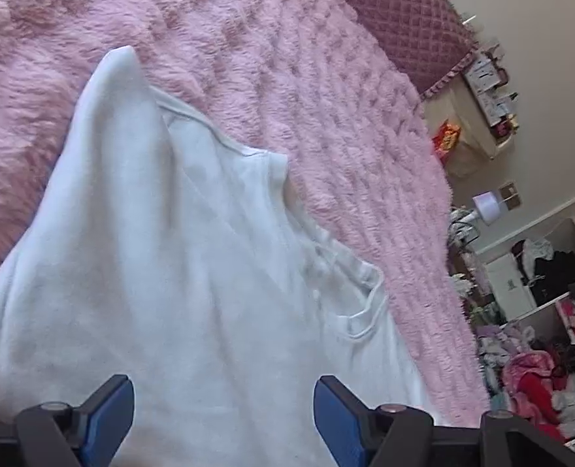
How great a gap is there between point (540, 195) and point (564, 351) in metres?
0.848

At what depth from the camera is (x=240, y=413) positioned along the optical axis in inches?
8.40

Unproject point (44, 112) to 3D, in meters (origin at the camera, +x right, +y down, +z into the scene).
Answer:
(-0.112, -0.059, 0.202)

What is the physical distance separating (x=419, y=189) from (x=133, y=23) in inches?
44.55

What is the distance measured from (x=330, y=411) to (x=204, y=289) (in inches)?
5.29

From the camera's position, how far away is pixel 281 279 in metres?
0.320

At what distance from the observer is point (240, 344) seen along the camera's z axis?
0.242 meters

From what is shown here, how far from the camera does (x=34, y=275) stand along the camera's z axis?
14.7 centimetres

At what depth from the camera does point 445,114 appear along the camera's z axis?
6.128ft

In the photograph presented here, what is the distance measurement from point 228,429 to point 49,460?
140 mm

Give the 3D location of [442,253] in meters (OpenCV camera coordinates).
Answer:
(0.391, 0.047, 1.187)

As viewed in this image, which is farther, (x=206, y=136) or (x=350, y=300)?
(x=350, y=300)

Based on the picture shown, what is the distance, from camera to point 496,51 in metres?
1.977

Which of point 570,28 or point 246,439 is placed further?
point 570,28

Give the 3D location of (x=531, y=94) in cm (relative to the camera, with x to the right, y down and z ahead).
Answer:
(119.7, -68.2, 209.0)

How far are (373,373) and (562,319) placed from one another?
222.0 centimetres

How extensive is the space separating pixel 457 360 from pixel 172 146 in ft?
1.978

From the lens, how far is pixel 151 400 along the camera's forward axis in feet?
0.562

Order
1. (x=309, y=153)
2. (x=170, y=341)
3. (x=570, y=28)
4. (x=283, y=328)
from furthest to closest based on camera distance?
(x=570, y=28) > (x=309, y=153) > (x=283, y=328) > (x=170, y=341)

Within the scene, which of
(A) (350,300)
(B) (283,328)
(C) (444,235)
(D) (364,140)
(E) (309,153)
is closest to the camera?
(B) (283,328)

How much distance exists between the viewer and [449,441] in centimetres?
9.0

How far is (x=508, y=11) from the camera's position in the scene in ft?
6.123
